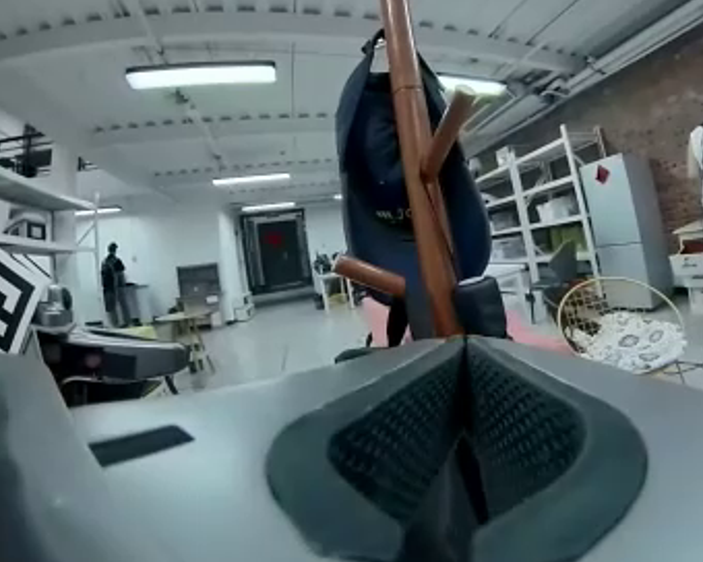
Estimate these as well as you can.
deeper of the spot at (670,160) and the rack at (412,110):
The spot at (670,160)
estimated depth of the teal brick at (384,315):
No teal brick in view
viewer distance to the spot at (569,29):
1.77 metres
